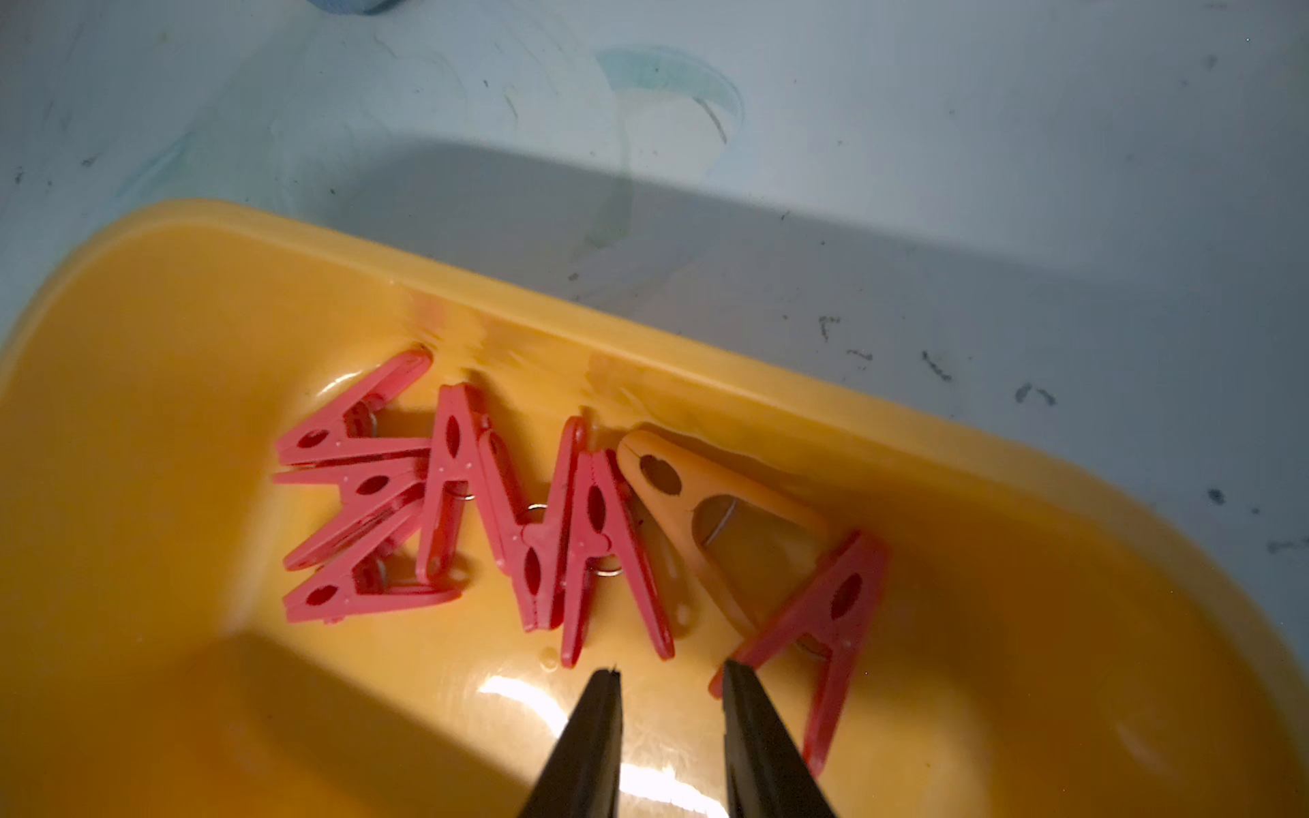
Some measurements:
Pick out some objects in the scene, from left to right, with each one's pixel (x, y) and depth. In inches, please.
- red clothespin: [343, 429]; 5.6 in
- red clothespin: [354, 581]; 5.5 in
- red clothespin: [371, 491]; 5.7 in
- red clothespin: [455, 468]; 5.4 in
- red clothespin: [533, 553]; 5.3 in
- red clothespin: [600, 526]; 5.2 in
- orange clothespin: [671, 480]; 5.3 in
- red clothespin: [837, 605]; 4.7 in

